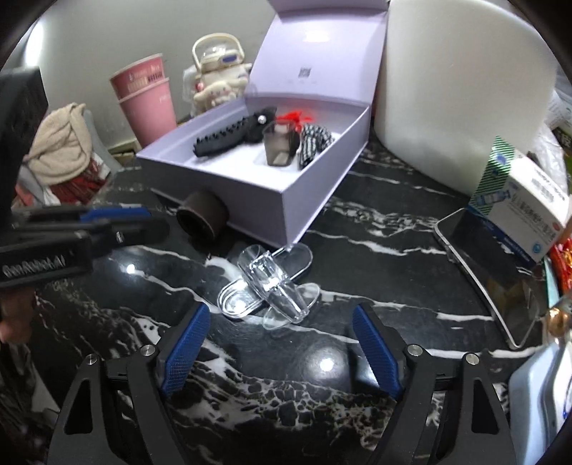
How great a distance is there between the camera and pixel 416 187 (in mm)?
212

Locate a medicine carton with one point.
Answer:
[529, 200]

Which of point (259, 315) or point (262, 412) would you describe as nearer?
point (262, 412)

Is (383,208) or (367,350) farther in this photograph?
(383,208)

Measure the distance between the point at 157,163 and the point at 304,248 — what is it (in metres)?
0.176

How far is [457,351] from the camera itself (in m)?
0.104

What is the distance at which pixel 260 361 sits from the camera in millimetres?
124

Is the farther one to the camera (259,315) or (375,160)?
(375,160)

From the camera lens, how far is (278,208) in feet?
0.466

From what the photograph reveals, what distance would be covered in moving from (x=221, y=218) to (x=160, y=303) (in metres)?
0.086

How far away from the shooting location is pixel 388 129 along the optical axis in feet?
0.816

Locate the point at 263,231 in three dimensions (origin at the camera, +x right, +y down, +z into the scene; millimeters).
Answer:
(-15, -10, 173)

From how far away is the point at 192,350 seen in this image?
8.7 cm

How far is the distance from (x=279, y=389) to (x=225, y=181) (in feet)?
0.473

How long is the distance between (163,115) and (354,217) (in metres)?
0.290

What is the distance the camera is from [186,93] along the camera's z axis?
0.359m

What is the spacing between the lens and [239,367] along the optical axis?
122 millimetres

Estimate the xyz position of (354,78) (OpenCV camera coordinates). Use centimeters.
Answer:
(10.2, -23.4, 23.3)

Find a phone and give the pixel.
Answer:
[497, 265]
